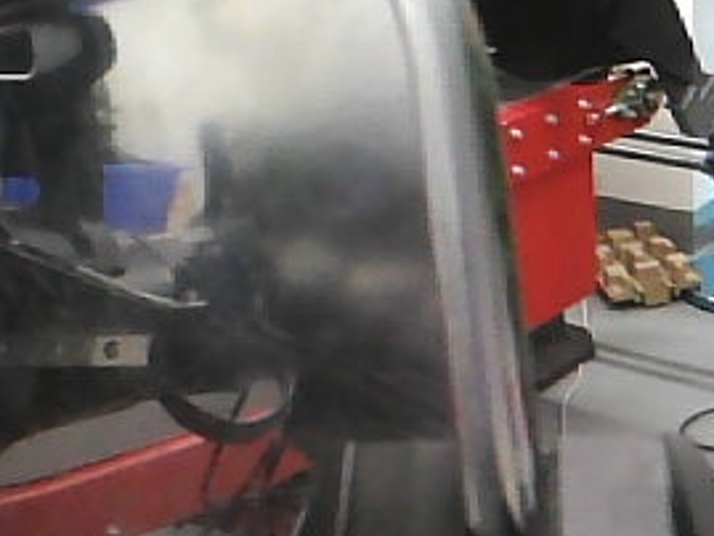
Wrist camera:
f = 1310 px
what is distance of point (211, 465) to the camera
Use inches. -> 7.7 inches.
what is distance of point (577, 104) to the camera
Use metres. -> 1.791 metres.
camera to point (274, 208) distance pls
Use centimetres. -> 14.5 centimetres.
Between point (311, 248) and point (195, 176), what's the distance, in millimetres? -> 26 millimetres.
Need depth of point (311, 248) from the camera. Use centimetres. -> 14.1 centimetres.
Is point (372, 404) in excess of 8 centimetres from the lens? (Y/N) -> Y.
